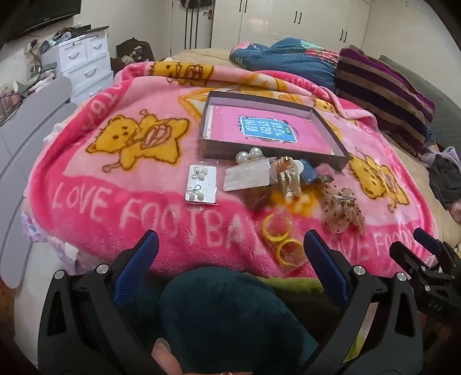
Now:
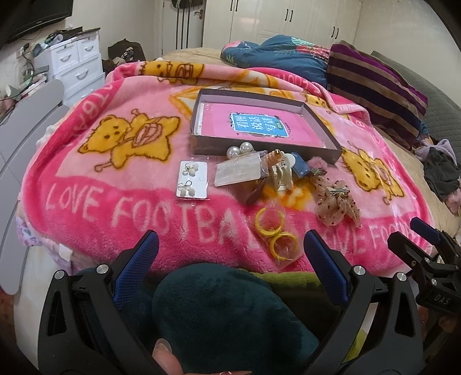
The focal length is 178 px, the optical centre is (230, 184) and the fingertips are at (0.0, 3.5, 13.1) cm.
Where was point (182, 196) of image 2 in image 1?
[191, 200]
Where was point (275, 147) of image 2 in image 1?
[284, 153]
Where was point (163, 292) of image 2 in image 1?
[170, 294]
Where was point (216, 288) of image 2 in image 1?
[223, 292]
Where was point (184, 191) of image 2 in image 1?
[193, 195]
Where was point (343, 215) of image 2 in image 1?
[348, 222]
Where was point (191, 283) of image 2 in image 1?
[198, 286]
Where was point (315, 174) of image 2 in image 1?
[323, 181]
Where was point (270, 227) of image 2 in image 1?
[276, 233]
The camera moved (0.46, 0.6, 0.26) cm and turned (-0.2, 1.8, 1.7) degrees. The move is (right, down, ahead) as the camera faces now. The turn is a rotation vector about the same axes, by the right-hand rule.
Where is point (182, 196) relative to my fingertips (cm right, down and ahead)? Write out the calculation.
Same point in image 1: (191, 200)
Lens distortion: small
Without the rotation = (191, 200) rotated by (0.2, -1.8, -1.7) degrees = (186, 201)
Parallax in y = 201 - 196 = 5 px, too small to triangulate
Depth: about 22.3 cm
Right of the camera = (x - centre x) * depth / focal length = (182 - 230) * 22.3 / 178 = -6.0 cm
Down from the camera = (y - centre y) * depth / focal length = (196 - 184) * 22.3 / 178 = 1.5 cm
Offset = (right, down, depth) - fingertips = (-6.0, 1.5, 22.3) - (0.0, 3.5, 13.1) = (-6.0, -2.0, 9.2) cm
Would the fingertips close on that exact spot? no
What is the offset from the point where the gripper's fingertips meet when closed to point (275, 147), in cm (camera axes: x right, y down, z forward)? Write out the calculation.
Same point in image 1: (284, 153)
Lens distortion: small
Without the rotation = (284, 153) rotated by (0.2, -1.8, -1.7) degrees = (277, 151)
Parallax in y = 151 - 147 = 4 px, too small to triangulate
Depth: about 28.8 cm
Right of the camera: about 7.5 cm
Down from the camera: about -6.1 cm
Offset = (right, down, depth) - fingertips = (7.5, -6.1, 28.8) - (0.0, 3.5, 13.1) = (7.5, -9.6, 15.7) cm
Would the fingertips close on that exact spot? no
